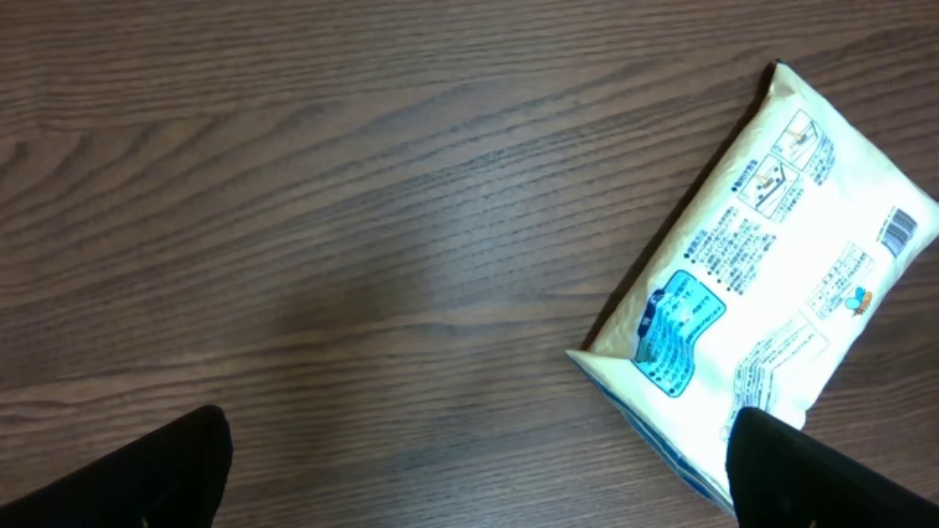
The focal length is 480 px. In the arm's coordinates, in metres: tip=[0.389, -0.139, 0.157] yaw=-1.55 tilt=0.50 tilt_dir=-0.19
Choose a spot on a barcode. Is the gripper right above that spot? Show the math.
Barcode: at (901, 226)
Going straight down, the gripper lands at: (434, 336)
Error right in the picture ≈ 0.250 m
Error up in the picture ≈ 0.060 m
Picture right, in the arm's axes = (cos(yaw), sin(yaw)) = (cos(-1.55), sin(-1.55)) = (0.021, -1.000)
Picture up, in the arm's axes = (-sin(yaw), cos(yaw)) = (1.000, 0.021)
Move = error right × picture right + error up × picture up = 0.250 × (0.021, -1.000) + 0.060 × (1.000, 0.021) = (0.065, -0.249) m
New position = tip + move = (0.389, -0.139) + (0.065, -0.249) = (0.454, -0.388) m
Length of the move = √(0.065² + (-0.249)²) = 0.257 m
Lined up (within 0.02 m)? 0.257 ≥ 0.02, so no
